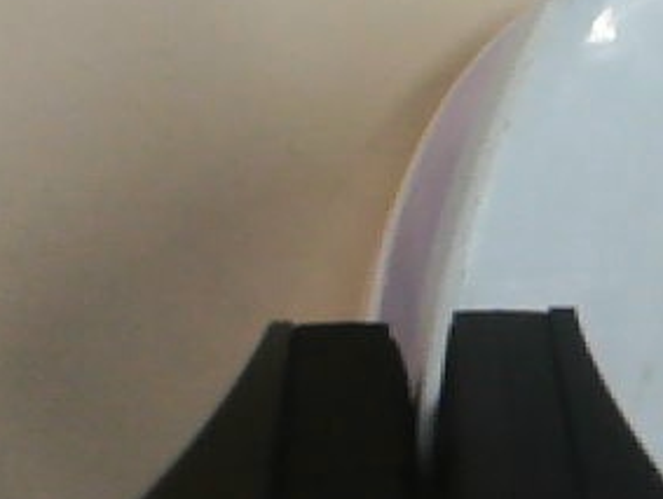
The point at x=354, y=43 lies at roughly 22 cm from the camera.
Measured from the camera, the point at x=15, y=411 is 18 cm away.
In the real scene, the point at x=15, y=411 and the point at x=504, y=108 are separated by 10 cm, point to point.
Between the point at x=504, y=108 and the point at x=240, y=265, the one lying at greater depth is the point at x=240, y=265.
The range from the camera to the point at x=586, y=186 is 13 cm.
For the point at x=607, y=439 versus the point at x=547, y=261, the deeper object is the point at x=547, y=261.
